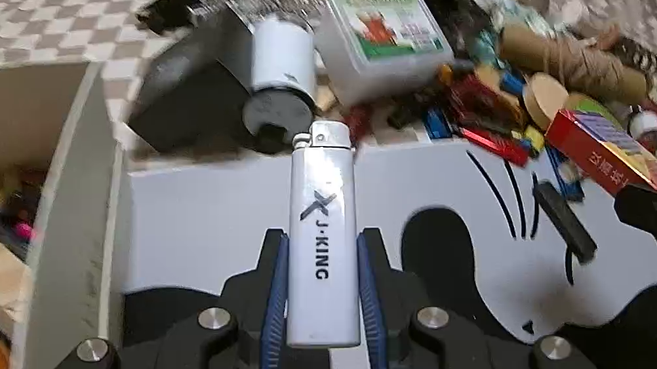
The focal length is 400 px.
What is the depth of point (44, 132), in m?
0.234
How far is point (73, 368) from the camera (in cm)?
5.6
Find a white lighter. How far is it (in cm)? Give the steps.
Pixel: (324, 280)
Edges: (289, 234), (355, 234)
Span in the image = 355 - 289 = 66 px
Real span: about 2.0 cm
Depth = focal length * real span / span in the image = 400 * 2.0 / 66 = 12.1 cm
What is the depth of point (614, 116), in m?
0.403
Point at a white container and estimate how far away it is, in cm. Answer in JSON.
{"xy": [379, 40], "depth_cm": 32.6}
